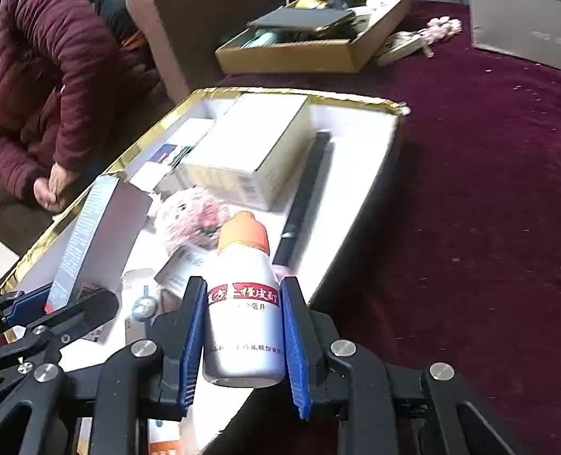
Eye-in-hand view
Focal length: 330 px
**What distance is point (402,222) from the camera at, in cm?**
22.1 cm.

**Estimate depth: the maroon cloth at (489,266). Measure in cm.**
18.2 cm.

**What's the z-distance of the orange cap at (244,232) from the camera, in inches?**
5.1 in.

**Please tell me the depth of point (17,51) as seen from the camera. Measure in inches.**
15.6 in.

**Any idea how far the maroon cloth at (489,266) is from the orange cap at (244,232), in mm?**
161 mm.

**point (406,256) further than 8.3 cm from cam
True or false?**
True.

